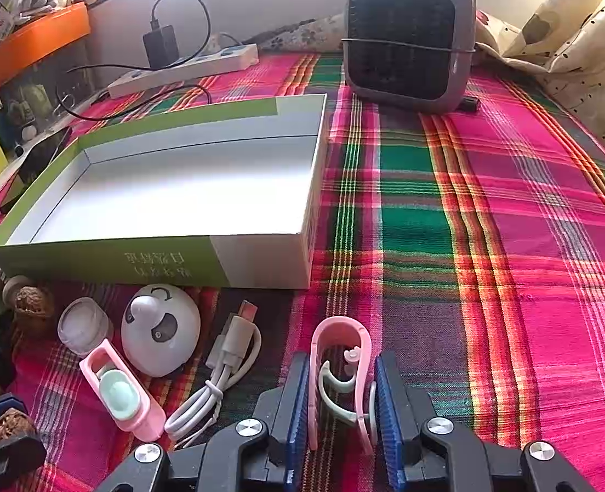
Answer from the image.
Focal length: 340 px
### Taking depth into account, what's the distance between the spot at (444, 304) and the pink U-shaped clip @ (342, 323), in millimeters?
51mm.

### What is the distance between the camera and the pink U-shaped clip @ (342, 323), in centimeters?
12.2cm.

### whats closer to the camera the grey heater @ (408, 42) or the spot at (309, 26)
The grey heater @ (408, 42).

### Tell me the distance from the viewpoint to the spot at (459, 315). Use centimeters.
13.4cm.

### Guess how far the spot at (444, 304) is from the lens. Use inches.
5.5in.

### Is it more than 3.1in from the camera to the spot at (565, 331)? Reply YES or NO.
YES.

